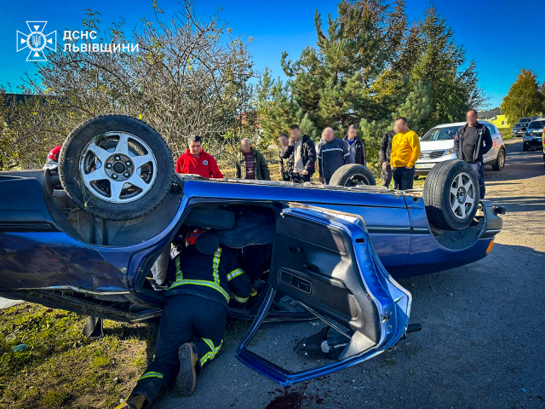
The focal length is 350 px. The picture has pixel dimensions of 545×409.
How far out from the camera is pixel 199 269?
2652 millimetres

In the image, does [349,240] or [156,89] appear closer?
[349,240]

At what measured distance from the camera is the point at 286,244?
2.55 m

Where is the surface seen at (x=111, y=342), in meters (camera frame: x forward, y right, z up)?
(2.95, -1.38, -1.18)

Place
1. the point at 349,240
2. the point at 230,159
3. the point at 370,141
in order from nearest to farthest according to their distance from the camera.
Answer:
the point at 349,240 → the point at 230,159 → the point at 370,141

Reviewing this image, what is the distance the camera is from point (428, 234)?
3201 mm

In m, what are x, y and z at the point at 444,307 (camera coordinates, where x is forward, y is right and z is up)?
(3.37, 1.68, -1.00)

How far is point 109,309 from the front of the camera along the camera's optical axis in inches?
99.5

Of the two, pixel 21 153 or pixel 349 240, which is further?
pixel 21 153

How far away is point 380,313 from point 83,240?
192 centimetres

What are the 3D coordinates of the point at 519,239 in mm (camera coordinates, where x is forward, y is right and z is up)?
(5188, 3720, -531)

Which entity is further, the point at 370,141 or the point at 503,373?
the point at 370,141

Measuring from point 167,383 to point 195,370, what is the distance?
0.19 metres

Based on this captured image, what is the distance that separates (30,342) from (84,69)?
226 inches

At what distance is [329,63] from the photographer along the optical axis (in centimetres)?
1345

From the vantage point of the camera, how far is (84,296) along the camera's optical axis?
2518 mm

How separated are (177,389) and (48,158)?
324 centimetres

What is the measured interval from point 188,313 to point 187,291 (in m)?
0.16

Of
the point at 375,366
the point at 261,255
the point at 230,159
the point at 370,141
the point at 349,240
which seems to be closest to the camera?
the point at 349,240

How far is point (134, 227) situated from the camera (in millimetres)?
2387

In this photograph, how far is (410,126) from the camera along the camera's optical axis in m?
13.3

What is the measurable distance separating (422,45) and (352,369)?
18532mm

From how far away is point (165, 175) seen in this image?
233 cm
